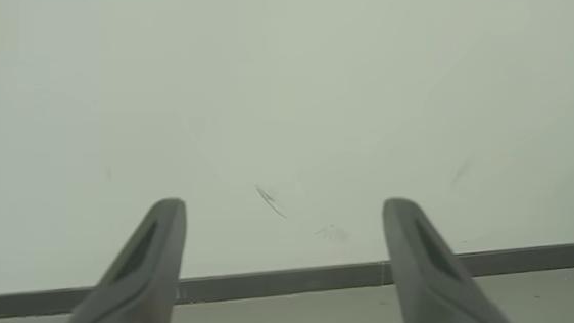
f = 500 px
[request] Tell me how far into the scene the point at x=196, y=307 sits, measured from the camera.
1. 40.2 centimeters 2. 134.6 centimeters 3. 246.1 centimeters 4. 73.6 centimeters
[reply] 4.
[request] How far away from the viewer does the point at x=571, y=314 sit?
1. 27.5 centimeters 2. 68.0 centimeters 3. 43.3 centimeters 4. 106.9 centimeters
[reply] 2.
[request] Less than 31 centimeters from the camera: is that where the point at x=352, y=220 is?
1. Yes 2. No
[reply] 2.
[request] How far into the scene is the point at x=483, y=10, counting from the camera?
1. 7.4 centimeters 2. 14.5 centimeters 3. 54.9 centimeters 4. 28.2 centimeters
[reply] 3.
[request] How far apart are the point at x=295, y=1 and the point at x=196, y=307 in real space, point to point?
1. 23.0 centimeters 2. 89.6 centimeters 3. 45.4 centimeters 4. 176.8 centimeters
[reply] 3.
